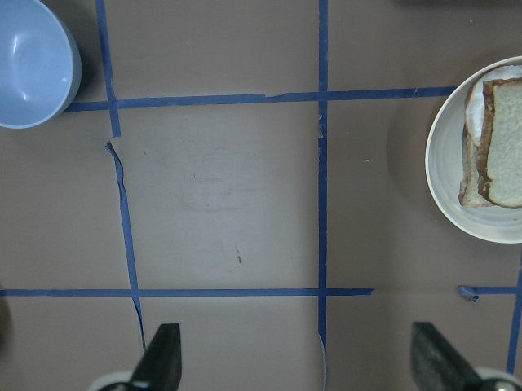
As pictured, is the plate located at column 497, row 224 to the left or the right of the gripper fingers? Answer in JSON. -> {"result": "right"}
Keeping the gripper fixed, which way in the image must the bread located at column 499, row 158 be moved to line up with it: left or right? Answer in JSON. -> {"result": "left"}
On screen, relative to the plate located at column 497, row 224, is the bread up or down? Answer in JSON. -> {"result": "up"}
